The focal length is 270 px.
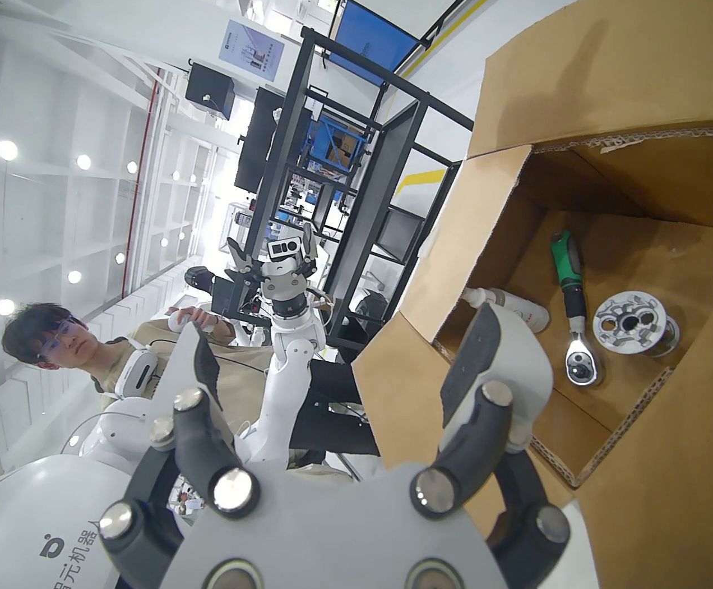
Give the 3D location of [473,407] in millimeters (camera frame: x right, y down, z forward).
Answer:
(31, 31, 73)

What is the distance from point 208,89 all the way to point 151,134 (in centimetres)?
203.2

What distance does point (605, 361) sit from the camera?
291 millimetres

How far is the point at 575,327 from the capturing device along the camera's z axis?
0.315 meters

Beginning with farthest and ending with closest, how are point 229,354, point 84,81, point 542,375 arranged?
point 84,81 → point 229,354 → point 542,375

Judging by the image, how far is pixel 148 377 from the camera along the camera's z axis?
30.92 inches

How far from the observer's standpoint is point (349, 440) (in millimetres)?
973

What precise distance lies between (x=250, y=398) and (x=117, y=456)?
0.486m

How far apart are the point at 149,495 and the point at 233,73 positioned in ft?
12.735

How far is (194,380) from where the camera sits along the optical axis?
0.082m

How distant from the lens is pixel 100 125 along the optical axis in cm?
324.2

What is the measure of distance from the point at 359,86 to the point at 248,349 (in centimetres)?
341.3

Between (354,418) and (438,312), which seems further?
(354,418)

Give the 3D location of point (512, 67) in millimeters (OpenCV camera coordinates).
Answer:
(175, -254, 284)

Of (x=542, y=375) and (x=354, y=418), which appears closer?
(x=542, y=375)

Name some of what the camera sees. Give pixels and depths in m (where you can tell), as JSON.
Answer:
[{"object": "metal spool", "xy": [633, 323], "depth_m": 0.238}, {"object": "white bottle", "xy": [515, 310]}, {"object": "green-handled ratchet wrench", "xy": [574, 312], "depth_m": 0.320}]

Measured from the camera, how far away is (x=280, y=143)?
2.250 feet

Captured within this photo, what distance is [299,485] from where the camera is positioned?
6.0 centimetres
